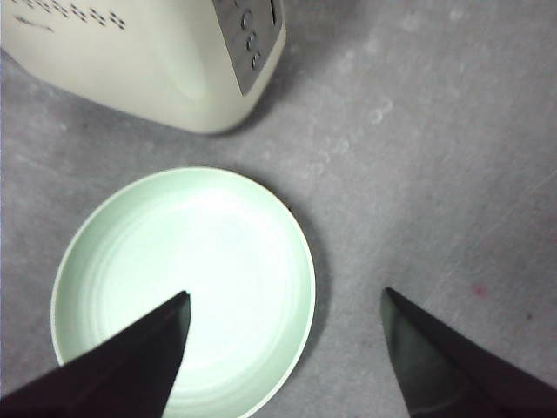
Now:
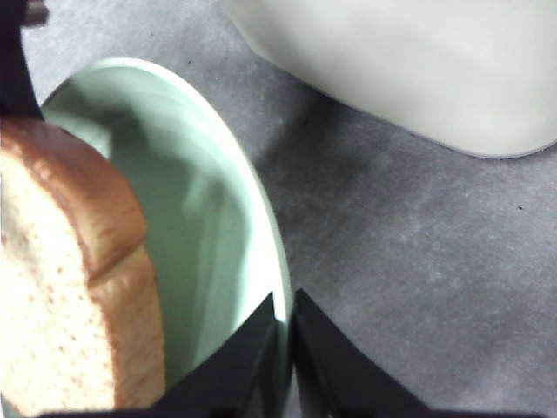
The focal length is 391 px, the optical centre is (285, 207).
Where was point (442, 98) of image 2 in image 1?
[160, 96]
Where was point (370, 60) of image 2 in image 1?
[108, 74]
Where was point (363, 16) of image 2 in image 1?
[89, 46]
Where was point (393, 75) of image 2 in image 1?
[126, 83]
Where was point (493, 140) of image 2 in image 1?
[201, 121]
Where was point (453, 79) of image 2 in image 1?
[158, 83]
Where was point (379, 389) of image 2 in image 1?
on the gripper
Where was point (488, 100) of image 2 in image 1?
[183, 95]
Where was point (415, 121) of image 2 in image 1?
[156, 114]
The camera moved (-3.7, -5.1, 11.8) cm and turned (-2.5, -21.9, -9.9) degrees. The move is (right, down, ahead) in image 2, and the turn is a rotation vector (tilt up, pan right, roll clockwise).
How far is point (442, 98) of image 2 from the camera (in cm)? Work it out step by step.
Match in image 1: (160, 96)
Lens distortion: small
Without the rotation = (160, 96) rotated by (2.5, 21.9, 9.9) degrees = (334, 75)
Parallax in x = 334 - 442 = -108 px
Pixels from centre = 334 - 285 = 49 px
Depth = (focal length * move right - pixels from centre * move ahead) / parallax = (391 * (-3.7) - 49 * 11.8) / (-108) = (-1446.7 - 578.2) / (-108) = -2024.9 / (-108) = 18.7 cm
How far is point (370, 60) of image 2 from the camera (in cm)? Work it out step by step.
Match in image 1: (108, 74)
Lens distortion: small
Without the rotation = (108, 74) rotated by (2.5, 21.9, 9.9) degrees = (291, 52)
Parallax in x = 291 - 370 = -79 px
Pixels from centre = 291 - 285 = 6 px
Depth = (focal length * move right - pixels from centre * move ahead) / parallax = (391 * (-3.7) - 6 * 11.8) / (-79) = (-1446.7 - 70.8) / (-79) = -1517.5 / (-79) = 19.2 cm
